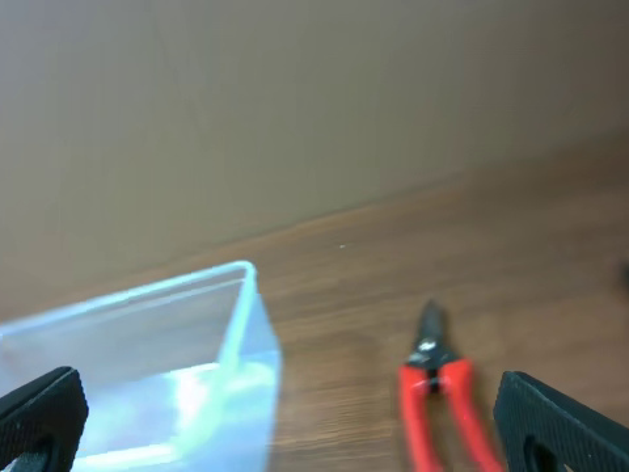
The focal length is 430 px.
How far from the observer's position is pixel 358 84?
545mm

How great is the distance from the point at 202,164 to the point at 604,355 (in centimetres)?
50.7

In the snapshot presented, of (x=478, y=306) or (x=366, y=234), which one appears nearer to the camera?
(x=478, y=306)

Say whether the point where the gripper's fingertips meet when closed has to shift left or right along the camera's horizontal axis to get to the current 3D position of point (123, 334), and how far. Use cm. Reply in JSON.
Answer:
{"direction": "left", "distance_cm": 17.8}

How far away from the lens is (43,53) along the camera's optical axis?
1.770 ft

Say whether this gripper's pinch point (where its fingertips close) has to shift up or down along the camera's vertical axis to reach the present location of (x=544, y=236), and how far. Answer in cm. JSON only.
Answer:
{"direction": "up", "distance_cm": 3.4}

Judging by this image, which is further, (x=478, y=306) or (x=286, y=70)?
(x=286, y=70)

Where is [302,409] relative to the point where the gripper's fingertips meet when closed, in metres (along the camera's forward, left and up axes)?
(0.237, 0.005, -0.101)

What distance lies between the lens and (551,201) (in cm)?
46.9

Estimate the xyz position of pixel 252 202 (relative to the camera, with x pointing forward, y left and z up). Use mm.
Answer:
(628, 93, 50)

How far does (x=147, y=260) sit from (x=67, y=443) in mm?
639

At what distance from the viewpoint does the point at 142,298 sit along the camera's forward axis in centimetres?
38.1

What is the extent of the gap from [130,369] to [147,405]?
44 mm

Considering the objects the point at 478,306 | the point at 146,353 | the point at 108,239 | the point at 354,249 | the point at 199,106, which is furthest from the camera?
the point at 108,239

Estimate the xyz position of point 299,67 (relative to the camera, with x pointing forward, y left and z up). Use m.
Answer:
(0.538, 0.020, 0.214)

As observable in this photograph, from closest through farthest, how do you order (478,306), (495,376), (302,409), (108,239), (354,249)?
(495,376) → (302,409) → (478,306) → (354,249) → (108,239)

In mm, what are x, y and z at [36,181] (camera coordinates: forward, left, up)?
(630, 430, 84)

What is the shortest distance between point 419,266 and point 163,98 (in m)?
0.40

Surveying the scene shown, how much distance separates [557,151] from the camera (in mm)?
565

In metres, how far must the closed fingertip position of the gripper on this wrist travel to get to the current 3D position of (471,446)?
0.20

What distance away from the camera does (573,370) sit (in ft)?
0.94

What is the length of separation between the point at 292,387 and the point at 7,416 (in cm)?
30.6

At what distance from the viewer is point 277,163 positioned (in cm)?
59.8

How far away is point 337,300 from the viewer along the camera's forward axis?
442mm

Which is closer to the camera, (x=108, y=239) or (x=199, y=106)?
(x=199, y=106)

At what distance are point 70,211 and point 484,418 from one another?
2.100 feet

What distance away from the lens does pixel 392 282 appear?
0.44 metres
